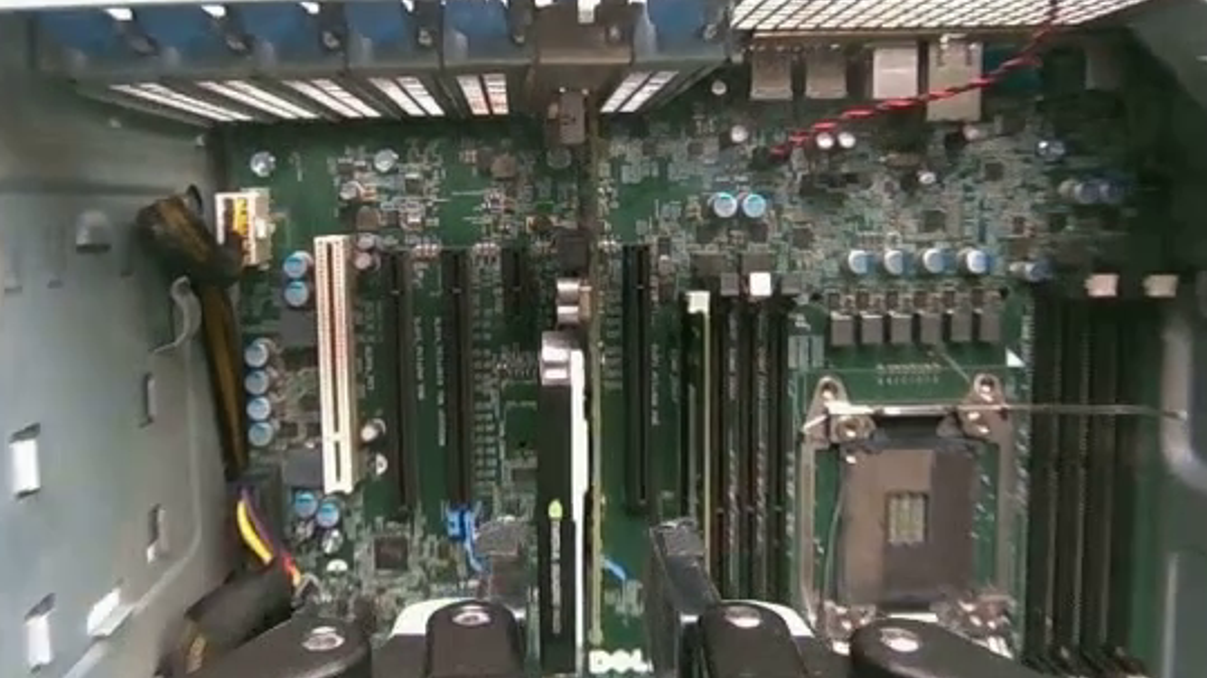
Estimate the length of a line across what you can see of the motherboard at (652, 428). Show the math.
Physical size: about 30.1 cm
Endpoints: (284, 479), (1138, 361)
Size in pixels = sqrt((1138 - 284)^2 + (479 - 361)^2) = 862 px
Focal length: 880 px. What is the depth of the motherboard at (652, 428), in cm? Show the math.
Distance = focal length * physical size / size in pixels = 880 * 30.1 / 862 = 30.7 cm
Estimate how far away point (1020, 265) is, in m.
0.303
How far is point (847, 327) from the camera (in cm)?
30.0
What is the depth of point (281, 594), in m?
0.257
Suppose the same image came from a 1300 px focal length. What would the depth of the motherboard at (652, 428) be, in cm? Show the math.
Distance = focal length * physical size / size in pixels = 1300 * 30.1 / 862 = 45.4 cm
